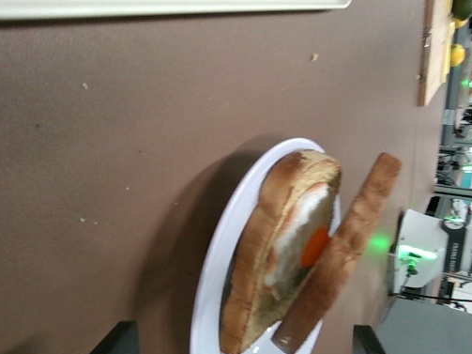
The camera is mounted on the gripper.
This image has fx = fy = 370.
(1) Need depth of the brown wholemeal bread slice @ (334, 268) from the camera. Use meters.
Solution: approximately 0.20 m
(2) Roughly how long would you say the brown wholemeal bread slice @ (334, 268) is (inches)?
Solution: approximately 6 in
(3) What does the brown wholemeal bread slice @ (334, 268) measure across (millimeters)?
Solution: approximately 20 mm
